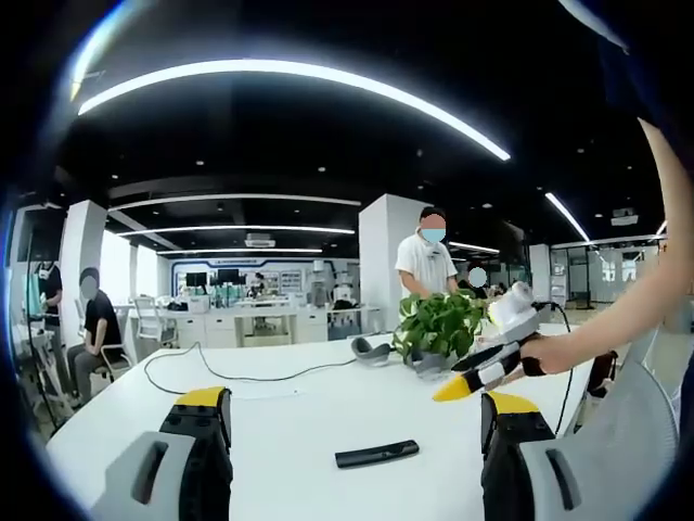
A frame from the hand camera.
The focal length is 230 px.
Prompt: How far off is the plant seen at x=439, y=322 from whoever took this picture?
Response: Approx. 741 millimeters

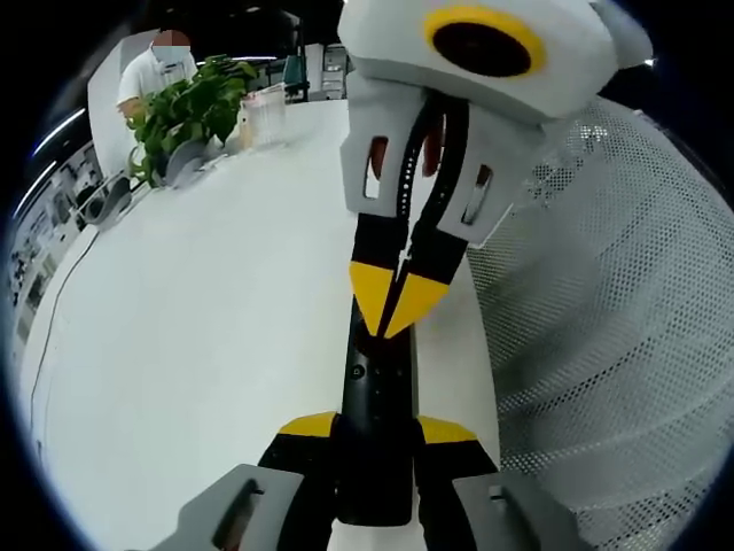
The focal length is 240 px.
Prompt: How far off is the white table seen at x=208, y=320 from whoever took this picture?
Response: Approx. 155 millimeters

